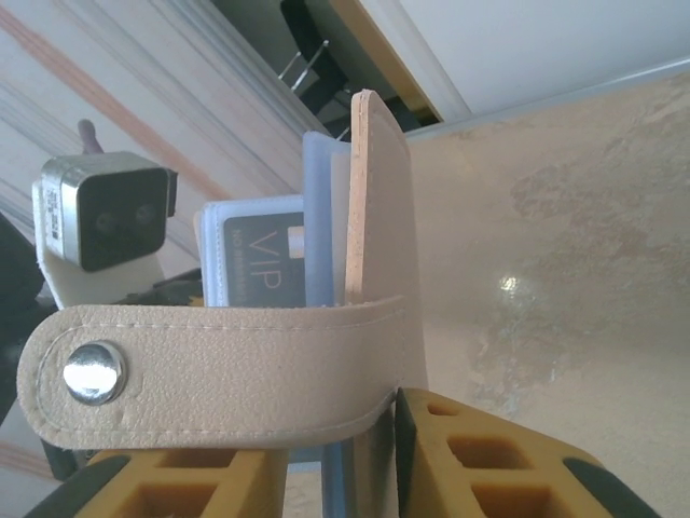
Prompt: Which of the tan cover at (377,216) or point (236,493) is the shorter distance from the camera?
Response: point (236,493)

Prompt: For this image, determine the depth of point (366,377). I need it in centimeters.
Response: about 7.5 cm

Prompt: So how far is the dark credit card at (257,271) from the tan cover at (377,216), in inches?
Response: about 2.2 in

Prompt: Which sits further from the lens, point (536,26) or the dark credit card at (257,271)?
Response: point (536,26)

